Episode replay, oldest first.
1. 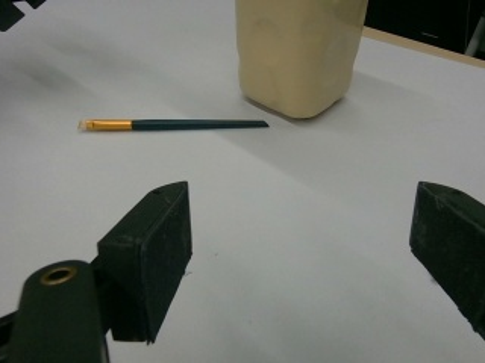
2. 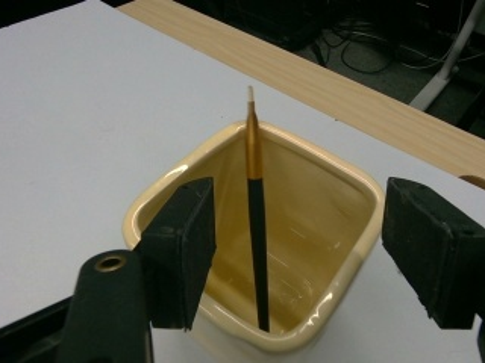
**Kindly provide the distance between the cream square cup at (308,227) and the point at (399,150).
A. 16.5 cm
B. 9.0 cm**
A.

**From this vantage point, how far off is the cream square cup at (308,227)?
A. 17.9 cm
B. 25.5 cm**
A.

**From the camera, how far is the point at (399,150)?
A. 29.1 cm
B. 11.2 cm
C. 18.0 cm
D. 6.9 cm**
A.

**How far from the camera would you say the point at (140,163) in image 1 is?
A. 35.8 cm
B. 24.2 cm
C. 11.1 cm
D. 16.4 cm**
B.

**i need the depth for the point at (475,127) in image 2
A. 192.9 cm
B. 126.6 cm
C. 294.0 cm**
B.

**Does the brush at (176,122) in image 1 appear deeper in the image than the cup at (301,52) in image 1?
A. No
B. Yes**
B.

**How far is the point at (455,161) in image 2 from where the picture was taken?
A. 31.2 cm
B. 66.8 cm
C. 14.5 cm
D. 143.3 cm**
A.

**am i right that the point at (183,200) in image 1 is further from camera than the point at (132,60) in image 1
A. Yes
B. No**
B.

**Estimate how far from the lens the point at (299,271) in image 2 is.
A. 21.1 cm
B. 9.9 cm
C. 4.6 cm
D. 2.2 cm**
A.

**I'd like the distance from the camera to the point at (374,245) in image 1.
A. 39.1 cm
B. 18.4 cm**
B.

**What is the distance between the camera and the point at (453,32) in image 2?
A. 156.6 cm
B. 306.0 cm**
A.

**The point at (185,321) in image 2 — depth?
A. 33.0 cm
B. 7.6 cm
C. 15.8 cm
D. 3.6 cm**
B.

